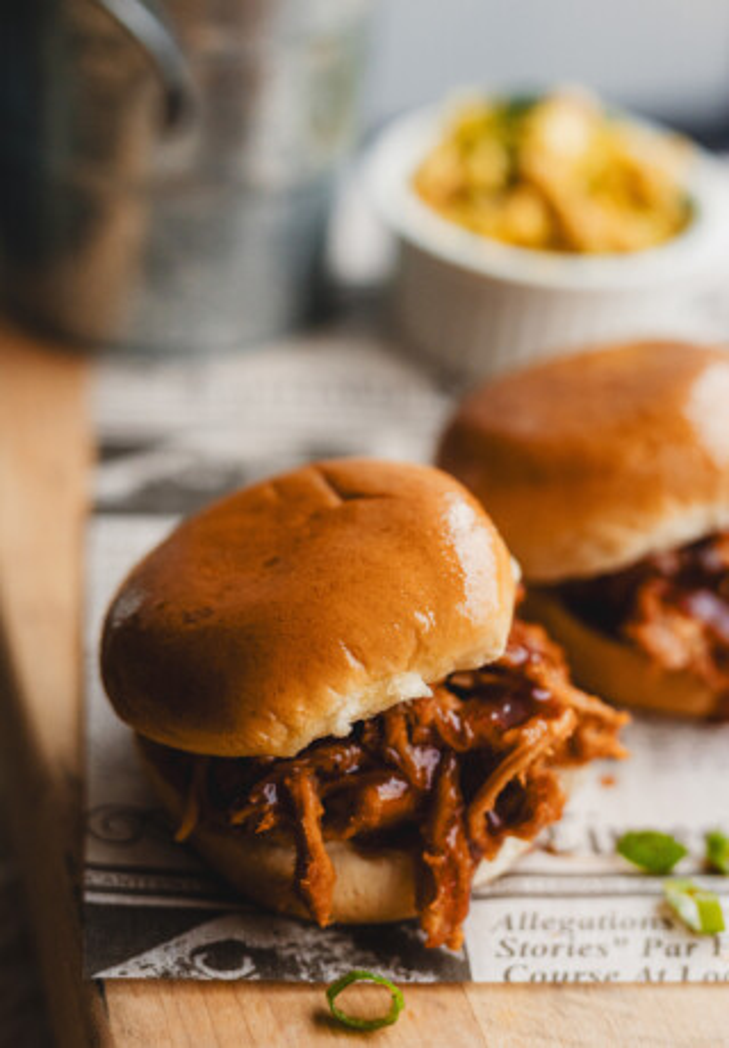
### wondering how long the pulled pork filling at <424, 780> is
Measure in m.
0.085

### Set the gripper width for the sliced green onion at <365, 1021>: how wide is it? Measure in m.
0.014

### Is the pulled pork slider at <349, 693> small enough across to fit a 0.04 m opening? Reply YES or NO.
NO

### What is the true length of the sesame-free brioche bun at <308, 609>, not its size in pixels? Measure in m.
0.076

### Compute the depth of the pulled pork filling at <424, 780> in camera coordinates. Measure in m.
0.381

